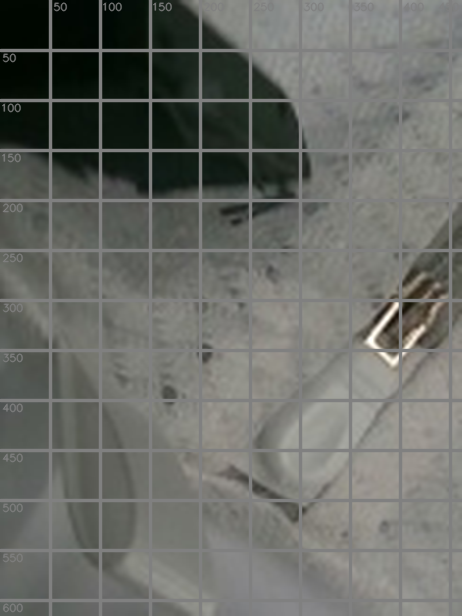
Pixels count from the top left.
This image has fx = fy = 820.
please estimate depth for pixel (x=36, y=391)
The depth is 3.9 inches.
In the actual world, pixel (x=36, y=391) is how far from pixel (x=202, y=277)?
Somewhere around 0.9 inches.
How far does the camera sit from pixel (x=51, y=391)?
It's 3.8 inches away.
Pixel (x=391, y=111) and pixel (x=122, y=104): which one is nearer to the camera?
Pixel (x=122, y=104) is closer to the camera.
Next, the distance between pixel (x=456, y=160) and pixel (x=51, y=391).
Approximately 2.2 inches.
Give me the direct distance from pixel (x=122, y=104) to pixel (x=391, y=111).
1.6 inches
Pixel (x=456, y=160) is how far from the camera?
I'd estimate 3.9 inches.
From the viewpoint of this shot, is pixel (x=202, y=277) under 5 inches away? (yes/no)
yes
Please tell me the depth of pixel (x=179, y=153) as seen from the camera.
About 3.2 inches from the camera.
